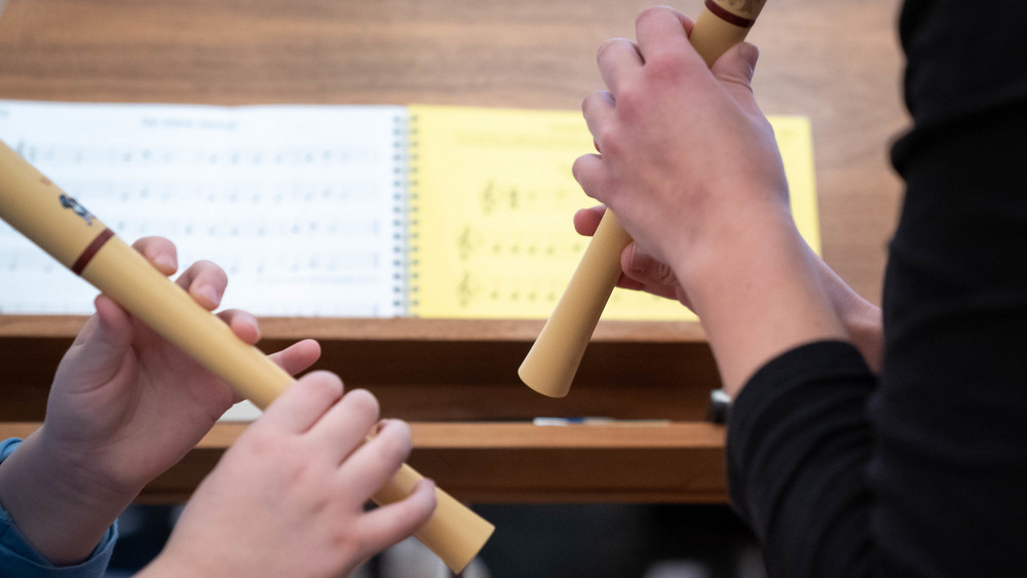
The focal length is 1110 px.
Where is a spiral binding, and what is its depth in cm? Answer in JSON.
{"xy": [408, 213], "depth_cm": 73.4}
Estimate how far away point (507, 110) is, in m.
0.78
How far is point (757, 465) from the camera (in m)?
0.40
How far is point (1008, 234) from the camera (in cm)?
35.7
